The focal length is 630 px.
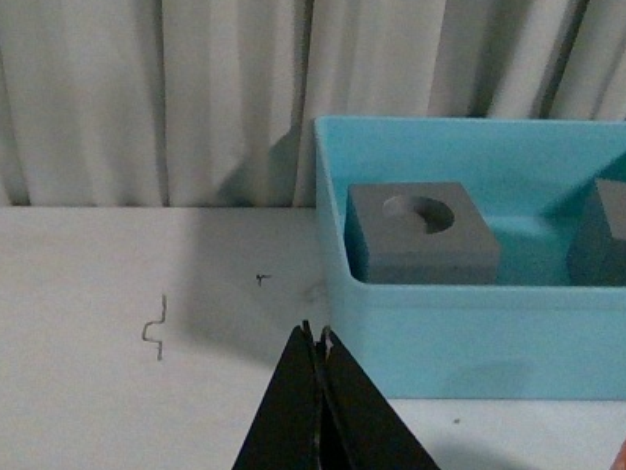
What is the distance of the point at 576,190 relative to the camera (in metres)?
0.620

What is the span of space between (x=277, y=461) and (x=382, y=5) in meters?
0.475

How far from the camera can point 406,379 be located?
42.1cm

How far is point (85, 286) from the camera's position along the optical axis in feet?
1.644

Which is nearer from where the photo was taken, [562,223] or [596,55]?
[596,55]

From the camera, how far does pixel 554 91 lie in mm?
593

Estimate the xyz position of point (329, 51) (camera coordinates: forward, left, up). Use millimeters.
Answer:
(514, -13, 151)

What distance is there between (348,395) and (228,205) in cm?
54.0

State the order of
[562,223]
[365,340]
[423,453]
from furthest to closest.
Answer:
[562,223] → [365,340] → [423,453]

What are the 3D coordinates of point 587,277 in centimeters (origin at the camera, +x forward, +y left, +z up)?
(50.6, -20.8, -3.2)

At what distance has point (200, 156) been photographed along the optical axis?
1.872 ft

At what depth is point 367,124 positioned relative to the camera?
55.8 cm

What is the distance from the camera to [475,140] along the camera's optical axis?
57.8cm

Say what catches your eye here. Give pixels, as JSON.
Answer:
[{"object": "box", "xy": [527, 340]}]

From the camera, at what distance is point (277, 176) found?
0.597m

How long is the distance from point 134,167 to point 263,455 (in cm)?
53.7

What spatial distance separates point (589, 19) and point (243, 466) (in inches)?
22.37

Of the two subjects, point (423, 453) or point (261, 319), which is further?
point (261, 319)
